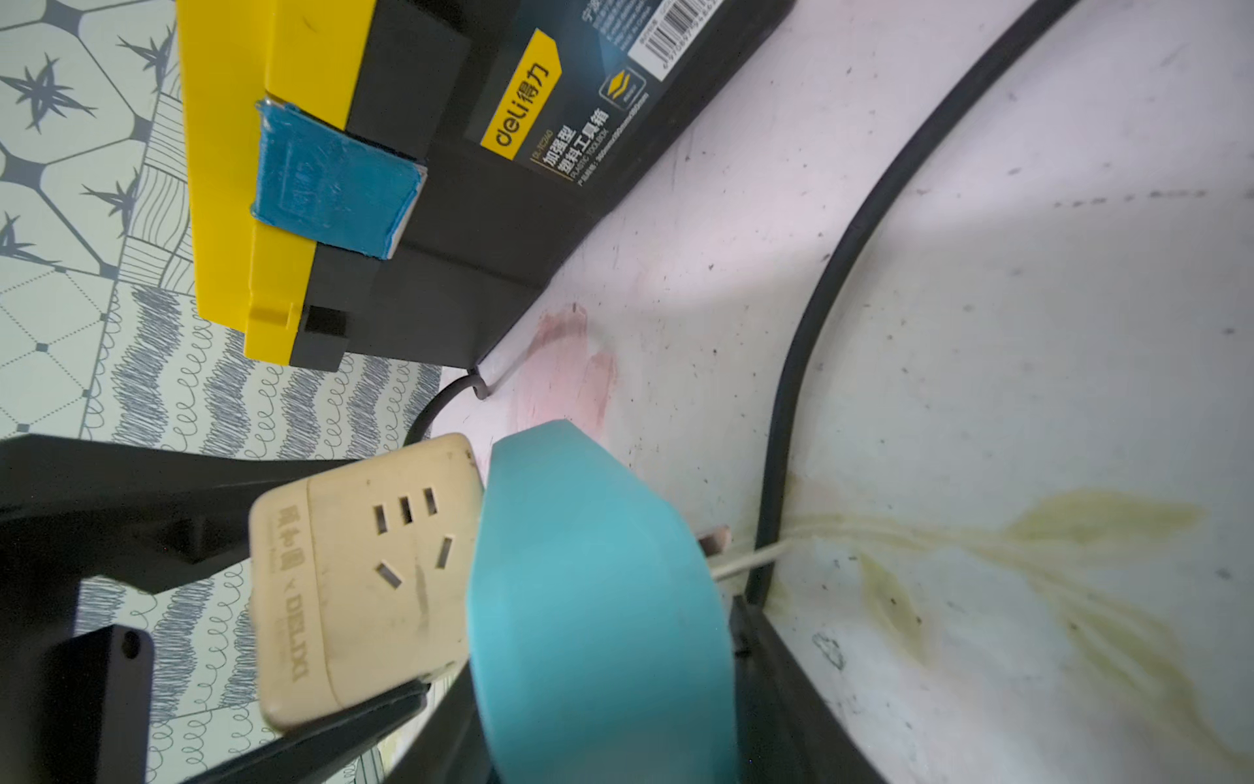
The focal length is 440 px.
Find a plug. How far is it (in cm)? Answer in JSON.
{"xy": [363, 534], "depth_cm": 11.6}
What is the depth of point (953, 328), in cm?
11.8
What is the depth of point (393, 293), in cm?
27.3
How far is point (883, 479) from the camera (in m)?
0.126
